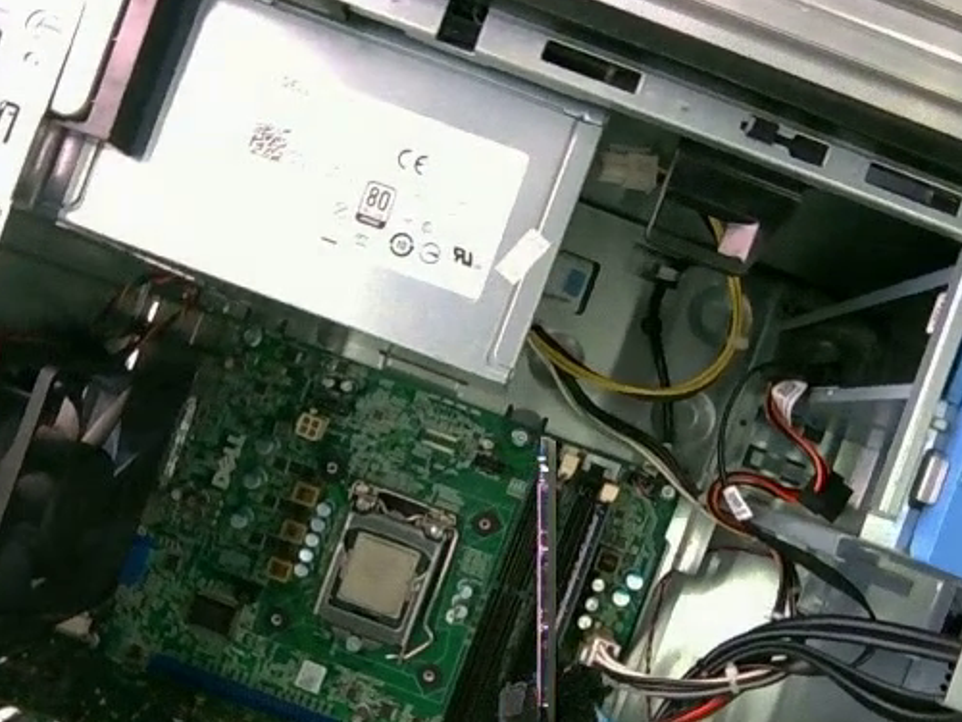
> what length is the white label at (406,193)
Roughly is fine. Tell me briefly.
Around 8 cm, longest side.
> Could you tell me the width of the white label at (406,193)? Roughly is fine. Tell me briefly.
Best guess: 4 cm.
